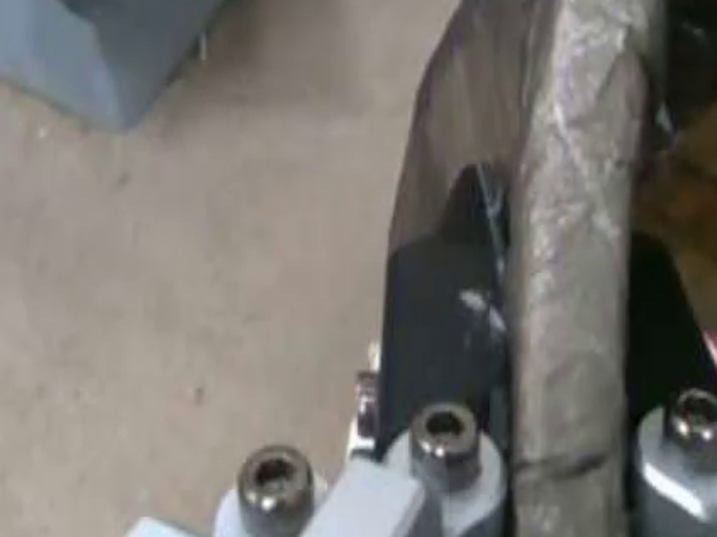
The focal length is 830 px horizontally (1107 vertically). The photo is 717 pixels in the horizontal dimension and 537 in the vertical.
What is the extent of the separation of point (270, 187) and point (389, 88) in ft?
0.338

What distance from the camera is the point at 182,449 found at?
467mm

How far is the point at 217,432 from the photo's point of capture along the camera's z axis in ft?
1.547

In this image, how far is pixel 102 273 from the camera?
1.741 feet

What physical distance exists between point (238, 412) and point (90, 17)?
0.611 feet

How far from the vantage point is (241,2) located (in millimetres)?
646

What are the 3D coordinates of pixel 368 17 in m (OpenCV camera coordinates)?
(0.009, -0.142, 0.628)

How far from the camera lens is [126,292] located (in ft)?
1.715

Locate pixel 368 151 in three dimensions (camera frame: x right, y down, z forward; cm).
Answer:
(0.8, -5.9, 56.5)

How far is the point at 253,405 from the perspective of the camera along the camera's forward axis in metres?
0.477

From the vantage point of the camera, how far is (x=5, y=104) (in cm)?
60.6

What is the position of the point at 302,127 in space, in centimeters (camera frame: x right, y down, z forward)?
(-3.8, -7.3, 58.0)

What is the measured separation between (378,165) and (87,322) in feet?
0.650

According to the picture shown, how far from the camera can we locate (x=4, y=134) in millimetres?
592

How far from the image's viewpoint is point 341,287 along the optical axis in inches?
20.19

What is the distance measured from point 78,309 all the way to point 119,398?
60 millimetres
